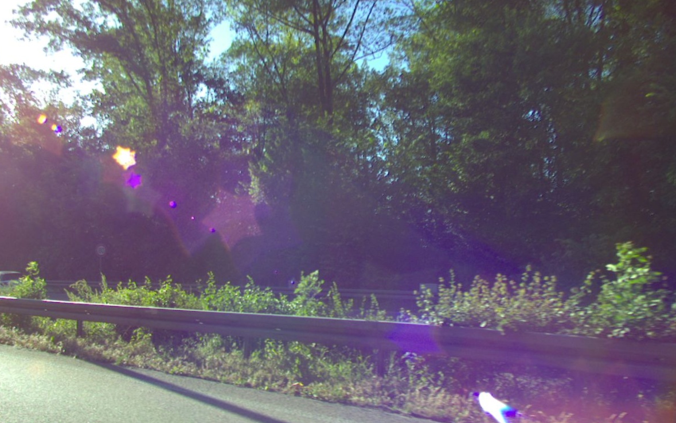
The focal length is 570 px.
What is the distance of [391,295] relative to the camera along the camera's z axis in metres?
22.6

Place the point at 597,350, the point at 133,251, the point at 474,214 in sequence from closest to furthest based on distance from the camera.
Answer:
1. the point at 597,350
2. the point at 474,214
3. the point at 133,251

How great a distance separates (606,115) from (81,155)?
33.1 metres

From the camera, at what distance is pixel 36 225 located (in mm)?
38089

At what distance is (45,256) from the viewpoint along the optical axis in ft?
124

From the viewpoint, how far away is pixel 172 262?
107ft

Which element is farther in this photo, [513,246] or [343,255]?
[343,255]

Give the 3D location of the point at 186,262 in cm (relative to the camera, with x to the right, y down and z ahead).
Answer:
(-880, 281, 3221)

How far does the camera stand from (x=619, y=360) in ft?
16.8

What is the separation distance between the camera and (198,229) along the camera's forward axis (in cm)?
3396

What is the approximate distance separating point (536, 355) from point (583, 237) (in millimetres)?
17732

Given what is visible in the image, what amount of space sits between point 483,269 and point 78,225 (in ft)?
80.7

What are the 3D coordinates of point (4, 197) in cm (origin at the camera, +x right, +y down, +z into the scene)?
(-2511, -112, 4012)

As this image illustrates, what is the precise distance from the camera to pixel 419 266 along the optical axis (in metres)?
26.3

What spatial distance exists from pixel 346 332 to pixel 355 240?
1927 cm

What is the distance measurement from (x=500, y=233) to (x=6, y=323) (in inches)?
712

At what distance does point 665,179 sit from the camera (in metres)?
20.0

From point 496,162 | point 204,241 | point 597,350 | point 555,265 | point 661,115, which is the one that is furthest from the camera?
point 204,241

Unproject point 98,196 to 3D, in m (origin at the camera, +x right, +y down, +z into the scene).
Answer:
(-14.88, -0.98, 34.00)

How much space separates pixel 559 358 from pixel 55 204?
34658mm

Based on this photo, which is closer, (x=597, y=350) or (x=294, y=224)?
(x=597, y=350)

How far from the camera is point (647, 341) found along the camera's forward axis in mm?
4987

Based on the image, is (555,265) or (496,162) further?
(496,162)
